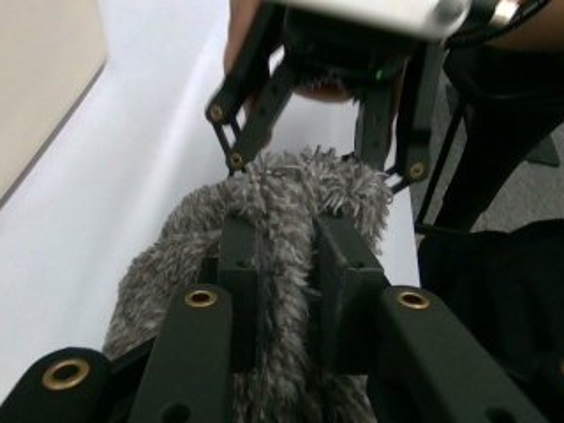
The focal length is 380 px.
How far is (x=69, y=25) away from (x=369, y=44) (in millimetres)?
252

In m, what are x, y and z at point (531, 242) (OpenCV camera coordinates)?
(0.239, 0.030, 0.388)

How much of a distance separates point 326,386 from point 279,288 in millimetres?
25

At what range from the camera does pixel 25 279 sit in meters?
0.240

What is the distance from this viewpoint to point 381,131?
0.161 m

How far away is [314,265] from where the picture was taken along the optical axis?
92mm

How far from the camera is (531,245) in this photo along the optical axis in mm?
383

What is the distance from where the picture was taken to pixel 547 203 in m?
1.242

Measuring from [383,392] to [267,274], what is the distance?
3.3cm

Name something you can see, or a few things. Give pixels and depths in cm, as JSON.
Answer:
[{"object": "sock", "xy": [166, 265], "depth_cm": 10.8}]

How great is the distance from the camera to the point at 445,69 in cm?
39.7

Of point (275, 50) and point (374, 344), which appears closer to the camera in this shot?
point (374, 344)

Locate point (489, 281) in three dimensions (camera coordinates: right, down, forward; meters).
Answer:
(0.186, 0.063, 0.361)

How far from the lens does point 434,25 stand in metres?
0.133

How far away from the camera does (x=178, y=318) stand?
0.210 ft

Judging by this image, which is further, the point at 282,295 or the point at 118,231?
the point at 118,231

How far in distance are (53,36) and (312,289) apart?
0.949 feet

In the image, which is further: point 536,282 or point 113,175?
point 536,282
